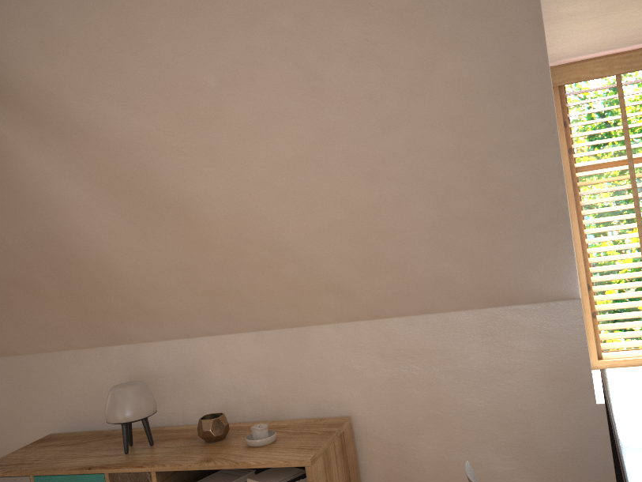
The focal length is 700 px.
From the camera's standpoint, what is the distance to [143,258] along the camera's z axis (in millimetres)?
3079

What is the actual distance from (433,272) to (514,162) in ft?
2.39

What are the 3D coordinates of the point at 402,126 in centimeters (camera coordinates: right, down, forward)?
(27, -37, 228)

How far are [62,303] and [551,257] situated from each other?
91.1 inches

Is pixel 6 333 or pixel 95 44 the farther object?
pixel 6 333

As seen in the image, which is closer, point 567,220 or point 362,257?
point 567,220

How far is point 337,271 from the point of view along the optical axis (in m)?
3.02

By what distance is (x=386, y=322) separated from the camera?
3.30m

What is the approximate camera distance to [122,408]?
3.26 meters

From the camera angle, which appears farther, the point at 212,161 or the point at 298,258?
the point at 298,258

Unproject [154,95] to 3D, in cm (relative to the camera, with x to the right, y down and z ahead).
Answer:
(-54, -47, 228)

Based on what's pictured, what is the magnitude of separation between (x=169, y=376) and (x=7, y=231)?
1.16 m

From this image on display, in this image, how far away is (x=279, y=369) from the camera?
3497 millimetres

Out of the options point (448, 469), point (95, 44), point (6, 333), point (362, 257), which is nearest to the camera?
point (95, 44)

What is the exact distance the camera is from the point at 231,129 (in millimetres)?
2371

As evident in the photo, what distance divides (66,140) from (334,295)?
1.33 meters

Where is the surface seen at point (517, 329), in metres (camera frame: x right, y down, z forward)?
(0.88, 0.39, 3.11)

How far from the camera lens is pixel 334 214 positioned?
2.70 m

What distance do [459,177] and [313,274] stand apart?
2.87ft

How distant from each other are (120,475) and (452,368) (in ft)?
5.11

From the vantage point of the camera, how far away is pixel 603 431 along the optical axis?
9.90ft

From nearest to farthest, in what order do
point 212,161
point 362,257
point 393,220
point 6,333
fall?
point 212,161 < point 393,220 < point 362,257 < point 6,333

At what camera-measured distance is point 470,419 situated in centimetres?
320
